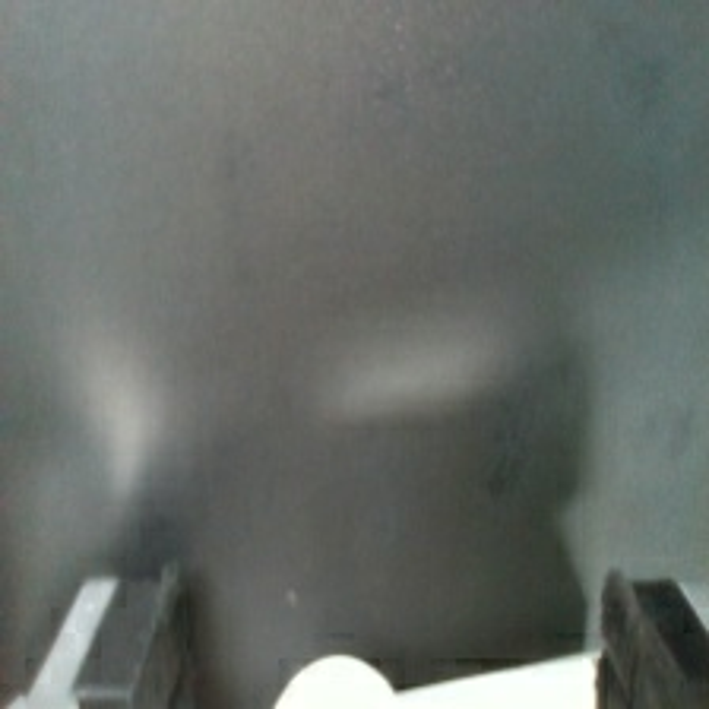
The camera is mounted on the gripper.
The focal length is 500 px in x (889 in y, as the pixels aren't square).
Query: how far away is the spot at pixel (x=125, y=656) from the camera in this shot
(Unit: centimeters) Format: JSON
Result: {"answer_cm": 6.7}
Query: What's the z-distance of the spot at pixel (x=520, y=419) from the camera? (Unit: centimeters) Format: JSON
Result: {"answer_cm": 9.4}
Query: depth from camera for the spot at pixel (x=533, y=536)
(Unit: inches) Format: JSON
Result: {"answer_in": 3.9}
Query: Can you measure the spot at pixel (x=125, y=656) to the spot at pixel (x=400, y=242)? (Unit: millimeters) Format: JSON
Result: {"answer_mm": 53}
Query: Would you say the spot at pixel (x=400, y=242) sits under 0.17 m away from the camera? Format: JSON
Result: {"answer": true}
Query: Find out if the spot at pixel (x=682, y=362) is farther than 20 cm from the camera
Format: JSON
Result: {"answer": false}
